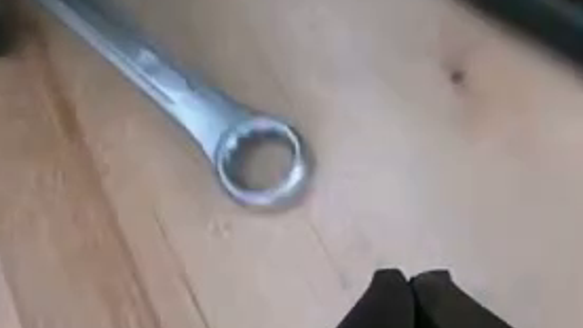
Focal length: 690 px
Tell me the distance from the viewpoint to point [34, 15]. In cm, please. 17.8
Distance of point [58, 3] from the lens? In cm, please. 17.4
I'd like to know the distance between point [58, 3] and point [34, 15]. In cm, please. 0.9
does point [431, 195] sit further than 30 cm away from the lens No.
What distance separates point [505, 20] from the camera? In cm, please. 14.1
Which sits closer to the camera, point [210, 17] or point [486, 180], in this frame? point [486, 180]
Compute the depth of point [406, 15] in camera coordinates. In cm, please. 15.2
